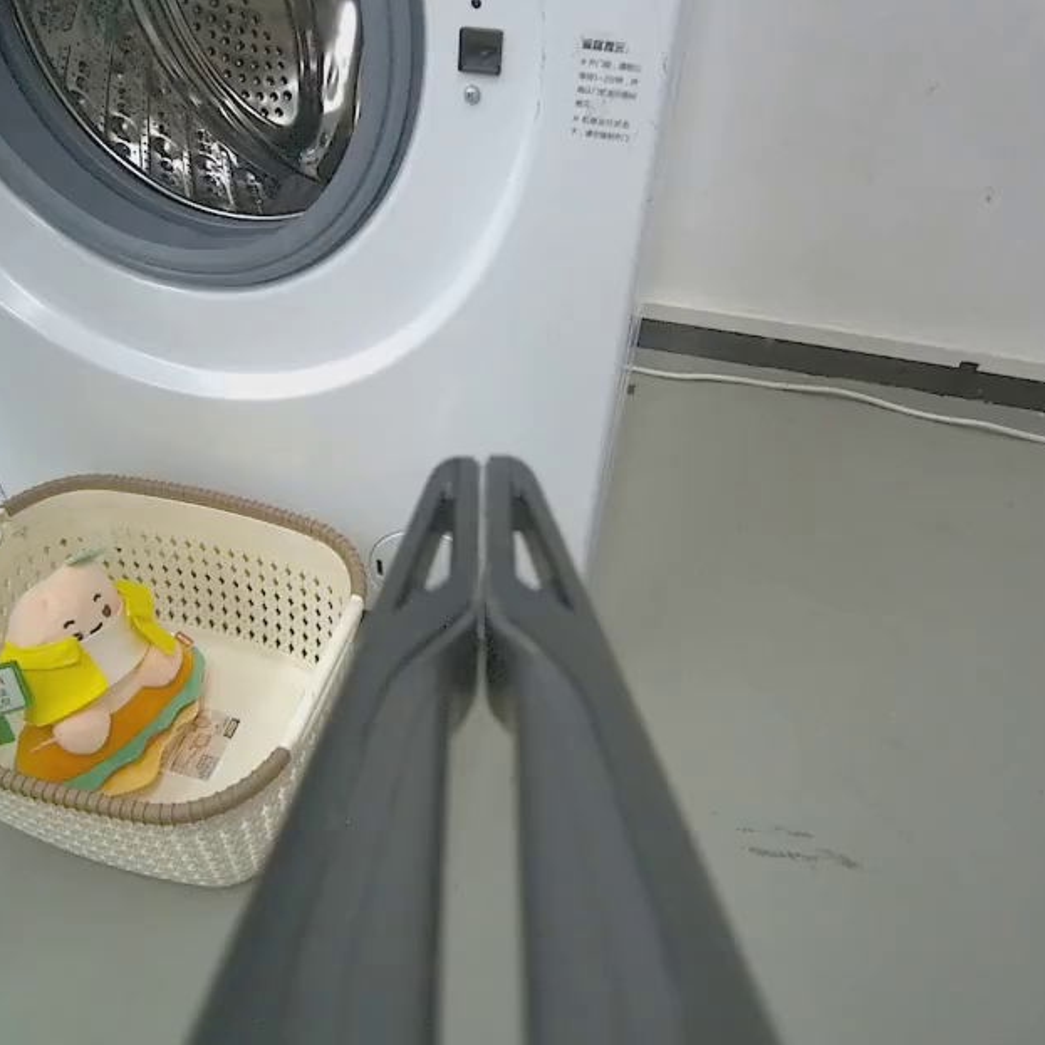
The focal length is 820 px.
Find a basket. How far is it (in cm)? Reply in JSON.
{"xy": [245, 569], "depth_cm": 65.0}
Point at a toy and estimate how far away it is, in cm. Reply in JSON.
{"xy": [111, 673], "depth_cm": 55.0}
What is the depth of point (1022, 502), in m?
0.857
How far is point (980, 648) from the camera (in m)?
0.710
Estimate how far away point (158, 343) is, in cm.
59.5
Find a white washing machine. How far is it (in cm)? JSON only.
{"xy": [245, 317], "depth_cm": 56.0}
